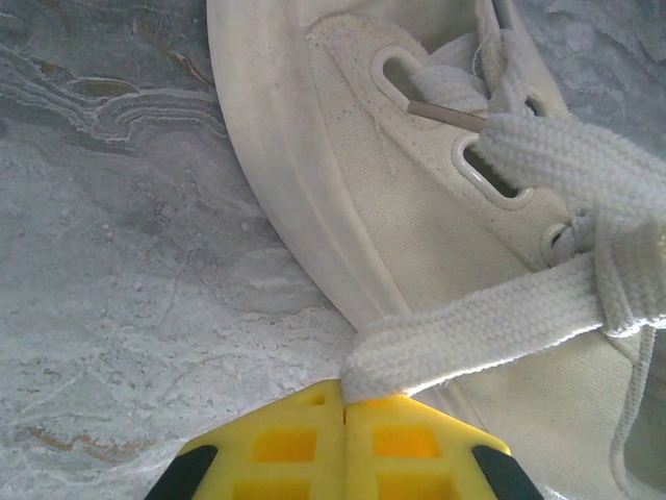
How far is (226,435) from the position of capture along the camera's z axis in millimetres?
67

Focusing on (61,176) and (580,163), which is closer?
(580,163)

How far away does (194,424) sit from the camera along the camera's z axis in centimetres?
13.1

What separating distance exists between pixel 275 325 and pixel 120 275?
0.169 ft

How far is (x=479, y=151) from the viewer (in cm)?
10.6

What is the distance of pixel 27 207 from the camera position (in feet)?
0.362

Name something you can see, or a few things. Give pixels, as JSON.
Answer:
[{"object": "flat white lace", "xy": [489, 324]}]

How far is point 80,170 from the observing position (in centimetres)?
11.6

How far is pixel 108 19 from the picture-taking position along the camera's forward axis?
0.118m

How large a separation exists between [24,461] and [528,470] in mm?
147

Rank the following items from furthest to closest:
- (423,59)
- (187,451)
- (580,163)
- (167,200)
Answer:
(167,200) > (423,59) > (580,163) > (187,451)

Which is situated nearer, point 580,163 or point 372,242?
point 580,163

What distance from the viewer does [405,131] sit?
0.350ft

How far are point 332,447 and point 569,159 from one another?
0.075 metres

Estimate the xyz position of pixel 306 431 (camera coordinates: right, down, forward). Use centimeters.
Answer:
(-0.5, 3.1, 7.0)

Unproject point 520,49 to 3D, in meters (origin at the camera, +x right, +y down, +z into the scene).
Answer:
(0.051, -0.056, 0.113)

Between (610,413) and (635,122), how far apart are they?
20.6 cm

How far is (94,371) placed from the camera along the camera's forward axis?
0.118 metres
